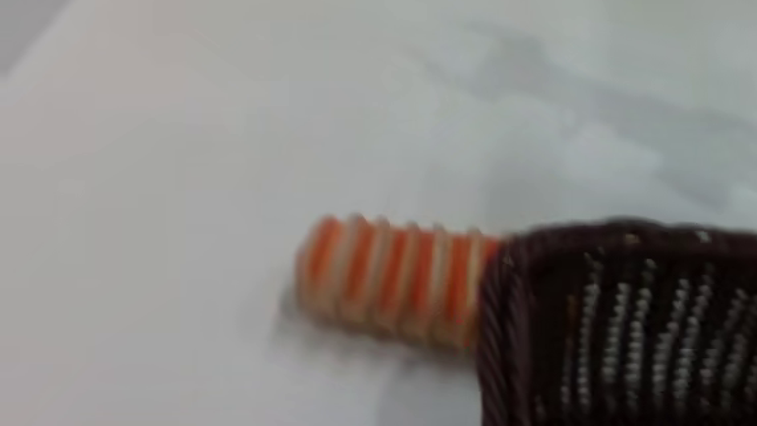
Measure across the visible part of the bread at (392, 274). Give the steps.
Actual size ≈ 5.7 cm
Opposite edges: (380, 336), (402, 226)
Apparent size = √((402 − 380)² + (336 − 226)²) = 112 px
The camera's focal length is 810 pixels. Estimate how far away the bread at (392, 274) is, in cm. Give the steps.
Depth = focal length × actual size / apparent size = 810 × 5.7 / 112 = 41.2 cm
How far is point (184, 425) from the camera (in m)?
0.36
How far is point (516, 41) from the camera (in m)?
0.59
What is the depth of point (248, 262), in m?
0.43
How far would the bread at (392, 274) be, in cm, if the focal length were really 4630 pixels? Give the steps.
Depth = focal length × actual size / apparent size = 4630 × 5.7 / 112 = 235.6 cm
